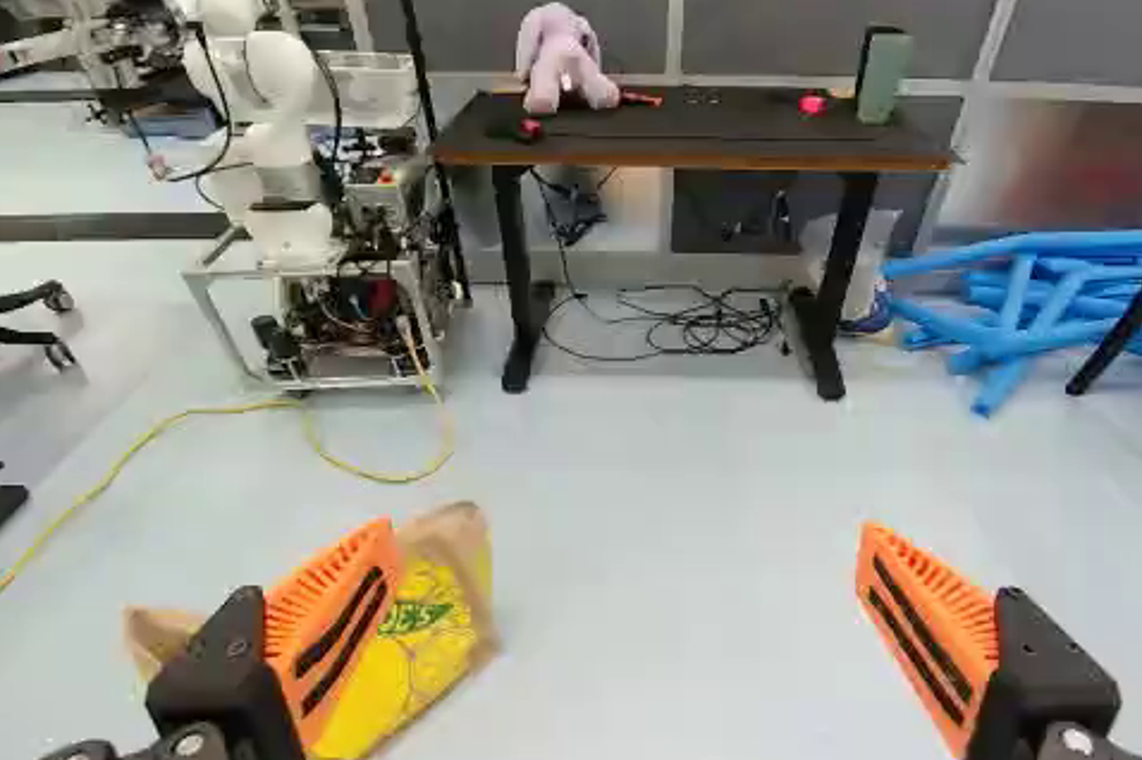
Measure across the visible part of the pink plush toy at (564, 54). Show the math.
Physical size: about 22.8 cm
Endpoints: (560, 2), (568, 93)
Size in pixels = sqrt((568 - 560)^2 + (93 - 2)^2) = 91 px
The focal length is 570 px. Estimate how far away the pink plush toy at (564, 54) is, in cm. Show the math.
Distance from the camera = focal length * physical size / size in pixels = 570 * 22.8 / 91 = 142.8 cm
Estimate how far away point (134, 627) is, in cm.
69.8
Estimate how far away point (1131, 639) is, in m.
1.058
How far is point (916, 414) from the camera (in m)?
1.539
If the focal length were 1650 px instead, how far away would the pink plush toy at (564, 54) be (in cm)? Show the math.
Distance from the camera = focal length * physical size / size in pixels = 1650 * 22.8 / 91 = 413.4 cm
